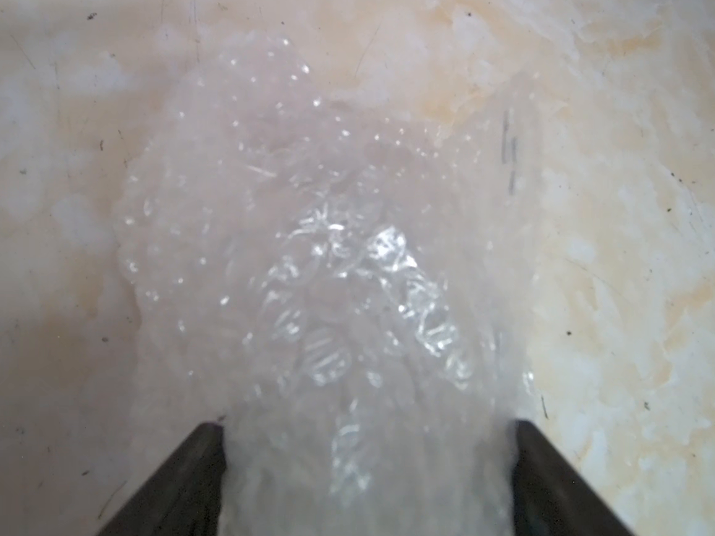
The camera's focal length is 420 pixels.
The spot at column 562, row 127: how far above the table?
Approx. 0.0 cm.
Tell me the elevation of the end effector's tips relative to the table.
Approx. 5.6 cm.
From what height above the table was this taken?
Approx. 15.9 cm.
